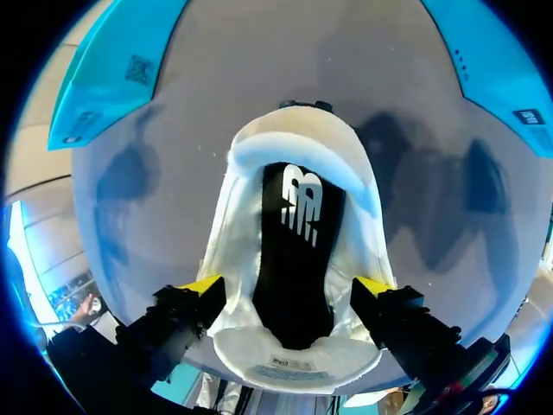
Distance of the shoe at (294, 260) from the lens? approximately 13.9 cm
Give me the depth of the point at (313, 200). approximately 12.7 cm
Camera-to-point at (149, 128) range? approximately 17.5 cm
